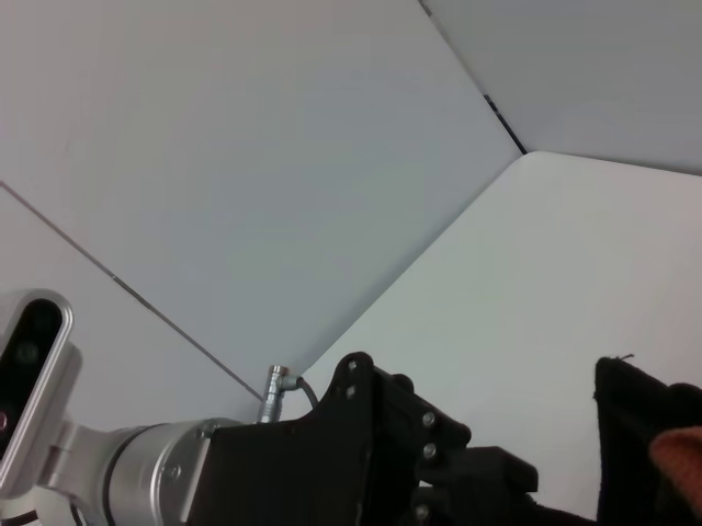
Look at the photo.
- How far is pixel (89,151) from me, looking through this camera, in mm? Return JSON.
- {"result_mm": 590}
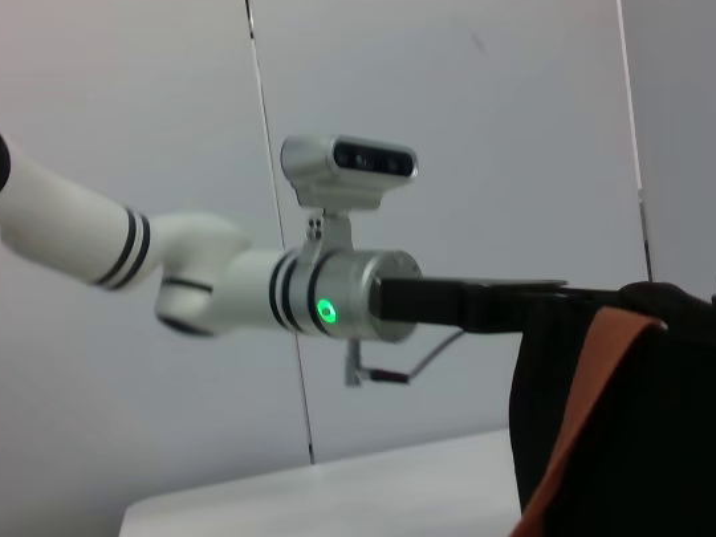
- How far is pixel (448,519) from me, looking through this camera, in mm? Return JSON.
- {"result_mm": 637}
